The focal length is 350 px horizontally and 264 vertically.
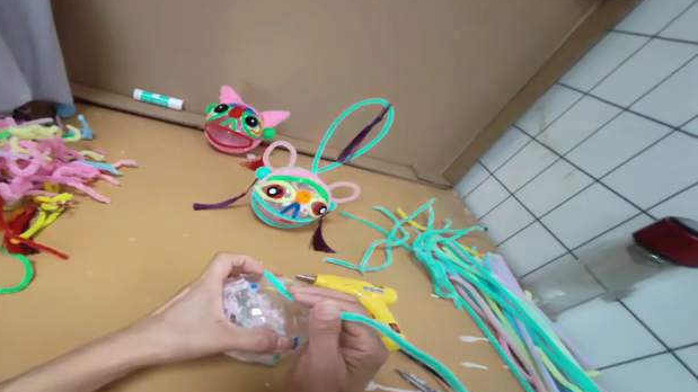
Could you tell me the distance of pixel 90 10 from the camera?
0.628m

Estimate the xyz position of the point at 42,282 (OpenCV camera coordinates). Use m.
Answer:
(-0.292, 0.104, 0.264)

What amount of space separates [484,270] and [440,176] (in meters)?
0.409

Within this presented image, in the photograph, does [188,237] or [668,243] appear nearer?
[188,237]

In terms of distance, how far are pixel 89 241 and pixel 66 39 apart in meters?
0.588

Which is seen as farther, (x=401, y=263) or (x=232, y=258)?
(x=401, y=263)

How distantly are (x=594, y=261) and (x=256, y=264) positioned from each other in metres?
0.495

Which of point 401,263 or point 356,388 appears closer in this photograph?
point 356,388

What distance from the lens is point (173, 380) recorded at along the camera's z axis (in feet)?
0.765

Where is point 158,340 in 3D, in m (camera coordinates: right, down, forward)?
(-0.123, 0.126, 0.193)

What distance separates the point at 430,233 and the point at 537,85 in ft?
1.425

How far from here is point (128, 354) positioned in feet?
0.589

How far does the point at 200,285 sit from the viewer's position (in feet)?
0.786

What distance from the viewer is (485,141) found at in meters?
0.896

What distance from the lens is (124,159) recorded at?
499mm

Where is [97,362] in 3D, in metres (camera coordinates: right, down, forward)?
(-0.154, 0.136, 0.168)

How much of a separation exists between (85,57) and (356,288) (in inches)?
29.22

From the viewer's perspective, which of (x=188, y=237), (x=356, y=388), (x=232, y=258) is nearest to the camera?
(x=356, y=388)

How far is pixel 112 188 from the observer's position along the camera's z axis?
42.5 centimetres

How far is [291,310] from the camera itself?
255 mm

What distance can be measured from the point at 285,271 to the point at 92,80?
0.642m

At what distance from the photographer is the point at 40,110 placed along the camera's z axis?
543mm

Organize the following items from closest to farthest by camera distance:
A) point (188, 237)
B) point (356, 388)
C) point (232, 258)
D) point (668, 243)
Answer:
point (356, 388)
point (232, 258)
point (188, 237)
point (668, 243)
